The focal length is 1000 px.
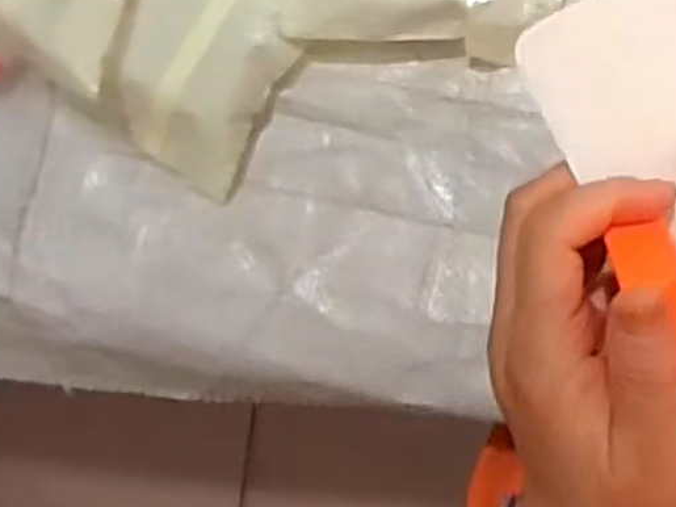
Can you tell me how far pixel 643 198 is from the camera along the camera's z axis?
11.64 inches

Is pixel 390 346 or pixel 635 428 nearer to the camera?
pixel 635 428

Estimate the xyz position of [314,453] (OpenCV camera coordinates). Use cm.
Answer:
(-2.3, 22.8, 118.0)

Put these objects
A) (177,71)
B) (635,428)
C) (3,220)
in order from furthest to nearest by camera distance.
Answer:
(3,220), (177,71), (635,428)

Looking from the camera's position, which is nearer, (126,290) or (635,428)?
(635,428)

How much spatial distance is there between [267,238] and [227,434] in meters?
1.068

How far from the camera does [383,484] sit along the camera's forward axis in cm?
119.7

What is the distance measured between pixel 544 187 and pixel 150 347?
258 mm

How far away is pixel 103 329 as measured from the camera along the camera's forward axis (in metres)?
0.508

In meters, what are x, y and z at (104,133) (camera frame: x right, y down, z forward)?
(-0.111, -0.059, 0.510)

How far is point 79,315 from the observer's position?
509mm

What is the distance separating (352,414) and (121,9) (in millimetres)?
772

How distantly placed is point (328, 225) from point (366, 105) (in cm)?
5.9

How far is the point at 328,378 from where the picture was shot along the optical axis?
0.478 meters

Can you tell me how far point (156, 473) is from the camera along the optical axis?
146.6 centimetres

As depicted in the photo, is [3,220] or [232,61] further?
[3,220]

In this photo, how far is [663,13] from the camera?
285 mm

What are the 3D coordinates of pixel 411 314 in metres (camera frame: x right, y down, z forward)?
(0.035, 0.028, 0.465)

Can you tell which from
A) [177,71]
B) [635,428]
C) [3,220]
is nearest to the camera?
[635,428]

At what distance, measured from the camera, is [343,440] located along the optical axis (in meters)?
1.192

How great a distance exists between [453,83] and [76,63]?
6.70 inches

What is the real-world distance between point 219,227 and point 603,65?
246 millimetres

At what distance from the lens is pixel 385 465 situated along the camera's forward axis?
1199 millimetres
